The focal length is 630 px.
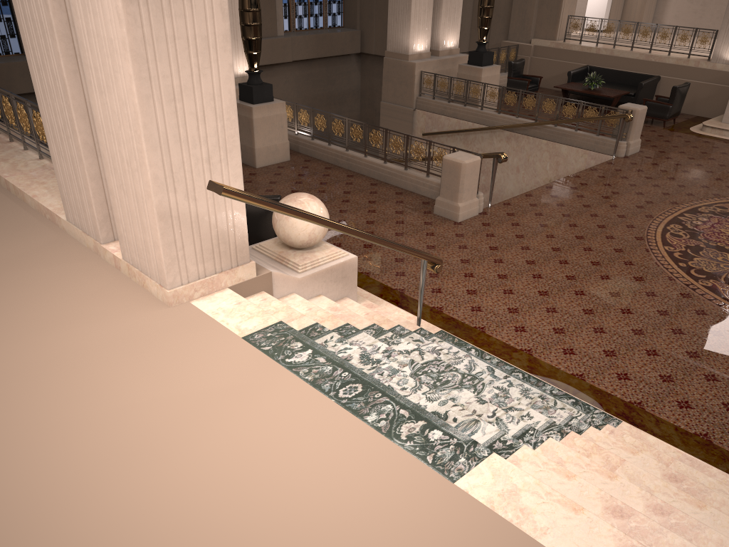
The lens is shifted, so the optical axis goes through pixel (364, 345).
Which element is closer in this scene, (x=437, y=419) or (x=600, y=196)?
(x=437, y=419)

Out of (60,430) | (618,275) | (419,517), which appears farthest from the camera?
(618,275)

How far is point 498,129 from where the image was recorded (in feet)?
42.2

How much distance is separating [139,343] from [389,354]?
1691mm

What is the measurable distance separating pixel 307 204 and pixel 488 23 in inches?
399

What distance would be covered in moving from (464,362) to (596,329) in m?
2.04

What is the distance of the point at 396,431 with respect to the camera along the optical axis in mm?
3376

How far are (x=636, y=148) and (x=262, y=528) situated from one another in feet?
36.7

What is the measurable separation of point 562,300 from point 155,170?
444 centimetres

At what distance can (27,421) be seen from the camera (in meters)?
3.39

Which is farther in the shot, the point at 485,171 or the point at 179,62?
the point at 485,171

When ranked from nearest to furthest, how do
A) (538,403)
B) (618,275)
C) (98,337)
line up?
(98,337) < (538,403) < (618,275)

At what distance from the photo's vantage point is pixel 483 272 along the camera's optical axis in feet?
23.7

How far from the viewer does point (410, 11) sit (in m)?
13.4

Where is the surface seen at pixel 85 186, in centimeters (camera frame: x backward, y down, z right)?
(-483, -123, -215)

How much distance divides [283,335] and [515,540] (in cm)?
207

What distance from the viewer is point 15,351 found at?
395 cm

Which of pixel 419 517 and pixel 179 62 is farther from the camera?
pixel 179 62

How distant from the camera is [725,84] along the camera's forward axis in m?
13.7

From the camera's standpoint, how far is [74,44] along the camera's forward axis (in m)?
4.32

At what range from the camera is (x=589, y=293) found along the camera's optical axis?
6.86m

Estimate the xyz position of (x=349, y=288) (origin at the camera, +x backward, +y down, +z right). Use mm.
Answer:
(-5721, -524, -133)

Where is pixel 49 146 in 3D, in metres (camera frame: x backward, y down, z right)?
(-5.08, -1.61, -2.55)
